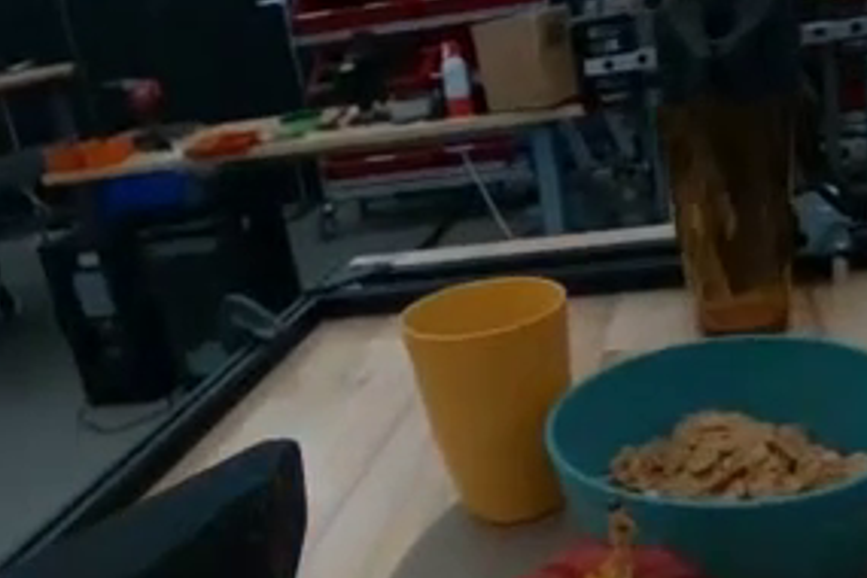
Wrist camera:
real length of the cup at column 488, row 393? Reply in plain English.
That's around 0.120 m.
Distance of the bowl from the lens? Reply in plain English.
Approximately 0.332 m.
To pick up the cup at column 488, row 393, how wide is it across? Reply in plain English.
Looks like 0.061 m.
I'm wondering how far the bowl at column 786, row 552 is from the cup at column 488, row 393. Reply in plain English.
Best guess: 0.159 m.
